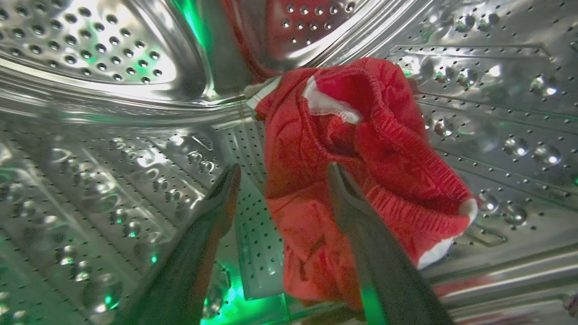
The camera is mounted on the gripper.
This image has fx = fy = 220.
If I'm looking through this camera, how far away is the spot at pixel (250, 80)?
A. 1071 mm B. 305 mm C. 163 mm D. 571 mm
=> B.
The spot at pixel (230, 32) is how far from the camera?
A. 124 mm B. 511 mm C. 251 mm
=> C.
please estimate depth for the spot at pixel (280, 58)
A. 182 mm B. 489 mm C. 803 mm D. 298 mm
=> D.
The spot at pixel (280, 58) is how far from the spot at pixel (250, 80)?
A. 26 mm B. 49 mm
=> B.
